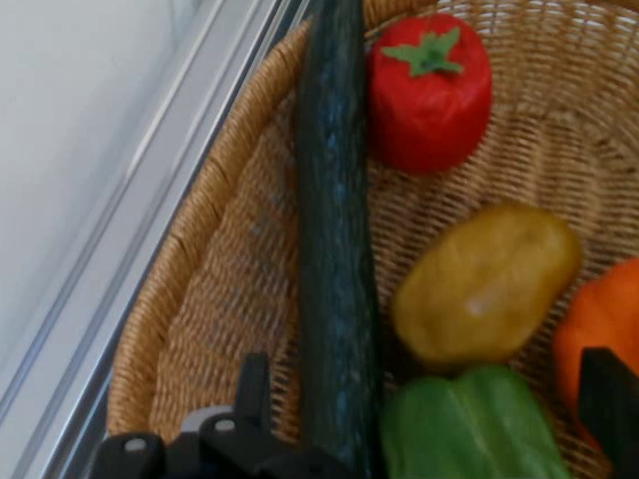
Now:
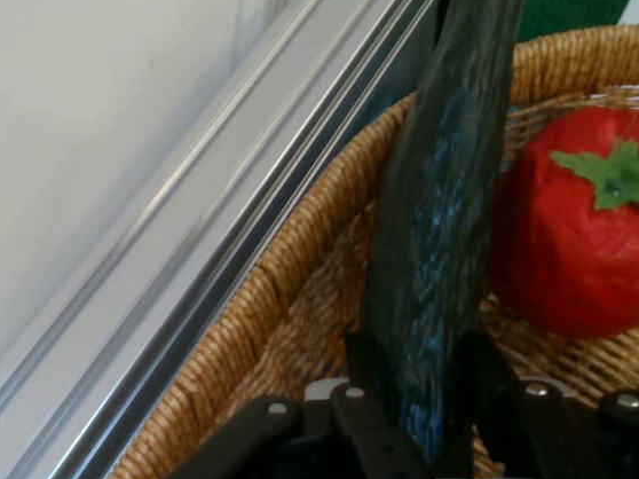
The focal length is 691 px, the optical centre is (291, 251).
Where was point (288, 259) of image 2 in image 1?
[226, 151]
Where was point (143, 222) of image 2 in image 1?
[127, 179]
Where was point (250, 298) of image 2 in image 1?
[205, 178]
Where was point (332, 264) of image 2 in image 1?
[259, 155]
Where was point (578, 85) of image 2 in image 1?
[400, 8]
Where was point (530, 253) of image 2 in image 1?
[380, 117]
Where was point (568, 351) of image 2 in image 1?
[429, 187]
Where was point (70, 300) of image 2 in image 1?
[85, 243]
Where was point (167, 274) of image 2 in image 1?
[153, 210]
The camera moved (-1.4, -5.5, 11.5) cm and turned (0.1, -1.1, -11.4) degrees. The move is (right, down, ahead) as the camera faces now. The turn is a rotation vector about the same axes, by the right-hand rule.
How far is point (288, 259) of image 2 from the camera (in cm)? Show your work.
Match in image 1: (226, 151)
Lens distortion: small
Corrected for the turn = (226, 151) rotated by (-0.1, 1.1, 11.4) degrees = (260, 143)
Disparity in y = 143 − 259 = -116 px
Pixels from centre = 143 − 251 = -108 px
Depth = (focal length × move down − pixels from centre × move ahead) ÷ disparity = (691 × (-5.5) − (-108) × 11.5) ÷ (-116) = (-3800.5 − (-1242)) ÷ (-116) = -2558.5 ÷ (-116) = 22.1 cm
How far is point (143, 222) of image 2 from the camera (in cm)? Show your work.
Match in image 1: (127, 179)
Lens distortion: small
Corrected for the turn = (127, 179) rotated by (-0.1, 1.1, 11.4) degrees = (158, 151)
Disparity in y = 151 − 222 = -71 px
Pixels from centre = 151 − 251 = -100 px
Depth = (focal length × move down − pixels from centre × move ahead) ÷ disparity = (691 × (-5.5) − (-100) × 11.5) ÷ (-71) = (-3800.5 − (-1150)) ÷ (-71) = -2650.5 ÷ (-71) = 37.3 cm
